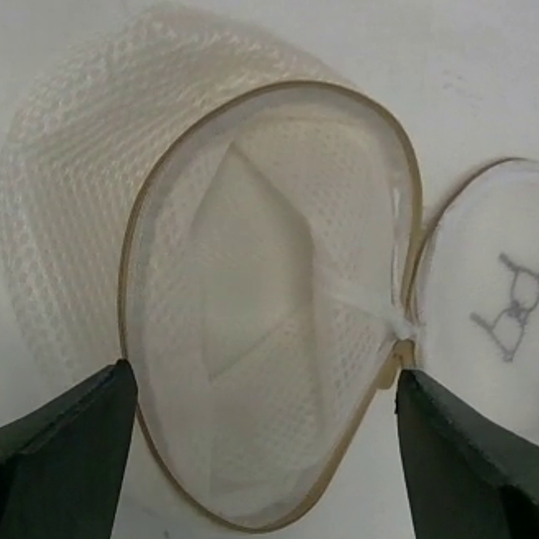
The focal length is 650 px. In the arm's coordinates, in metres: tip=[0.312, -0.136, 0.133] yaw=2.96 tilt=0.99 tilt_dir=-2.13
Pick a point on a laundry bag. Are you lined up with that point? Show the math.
Laundry bag: at (214, 224)
Spot straight below the gripper: (129, 348)
Error right in the picture ≈ 0.035 m
Error up in the picture ≈ 0.051 m
Picture right, in the arm's axes = (cos(yaw), sin(yaw)) = (cos(2.96), sin(2.96)) = (-0.984, 0.181)
Picture up, in the arm's axes = (-sin(yaw), cos(yaw)) = (-0.181, -0.984)
Move = error right · picture right + error up · picture up = 0.035 · (-0.984, 0.181) + 0.051 · (-0.181, -0.984) = (-0.044, -0.044) m
Target = tip + move = (0.312, -0.136) + (-0.044, -0.044) = (0.268, -0.180) m
Length of the move = √((-0.044)² + (-0.044)²) = 0.062 m
Lined up (within 0.02 m)? 0.062 ≥ 0.02, so no
